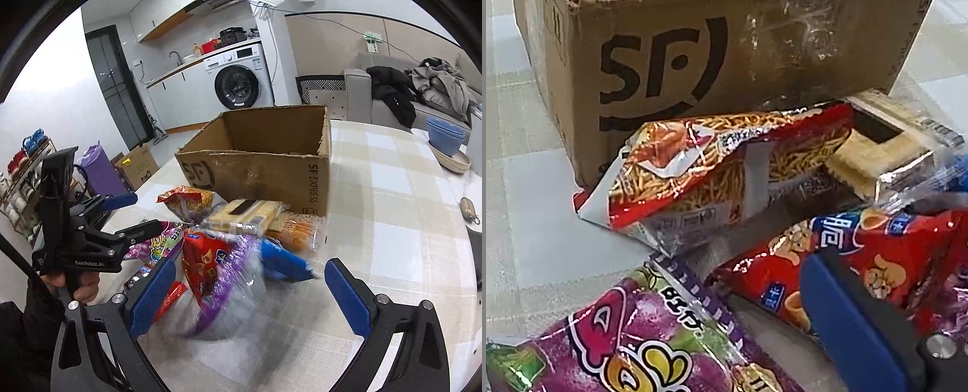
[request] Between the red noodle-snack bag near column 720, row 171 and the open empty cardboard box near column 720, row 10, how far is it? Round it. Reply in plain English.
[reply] ~3 inches
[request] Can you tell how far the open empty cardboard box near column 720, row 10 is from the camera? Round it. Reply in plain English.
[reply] Approximately 7 inches.
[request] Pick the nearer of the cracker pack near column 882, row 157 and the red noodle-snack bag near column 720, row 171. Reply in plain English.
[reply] It's the red noodle-snack bag.
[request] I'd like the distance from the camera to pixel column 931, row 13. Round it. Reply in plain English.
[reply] Its depth is about 20 inches.
